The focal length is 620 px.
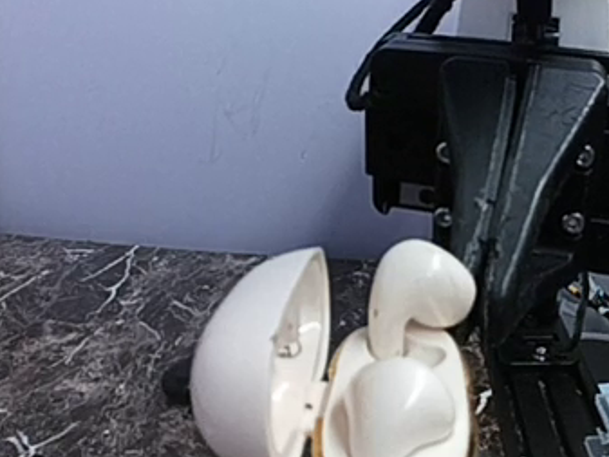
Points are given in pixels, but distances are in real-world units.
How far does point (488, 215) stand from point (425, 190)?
0.259 ft

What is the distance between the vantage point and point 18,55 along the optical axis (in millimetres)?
810

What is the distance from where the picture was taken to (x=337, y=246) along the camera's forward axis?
2.682 feet

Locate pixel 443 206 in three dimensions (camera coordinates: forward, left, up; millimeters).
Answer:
(190, -43, 7)

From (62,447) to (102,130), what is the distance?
51.7 cm

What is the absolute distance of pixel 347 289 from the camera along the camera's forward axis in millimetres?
658

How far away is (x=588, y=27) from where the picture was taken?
171mm

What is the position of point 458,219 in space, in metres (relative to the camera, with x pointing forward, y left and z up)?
(0.132, -0.033, 0.002)

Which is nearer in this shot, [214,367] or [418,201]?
[214,367]

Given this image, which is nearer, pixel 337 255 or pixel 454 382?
pixel 454 382

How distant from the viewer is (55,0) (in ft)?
2.54

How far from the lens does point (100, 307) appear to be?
614mm

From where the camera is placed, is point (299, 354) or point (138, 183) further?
point (138, 183)

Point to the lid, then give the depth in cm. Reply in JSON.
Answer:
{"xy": [259, 363], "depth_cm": 8.2}

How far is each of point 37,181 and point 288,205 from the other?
15.16 inches

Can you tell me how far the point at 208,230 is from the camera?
842 mm

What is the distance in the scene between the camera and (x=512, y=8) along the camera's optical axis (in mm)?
174

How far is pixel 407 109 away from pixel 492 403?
336mm
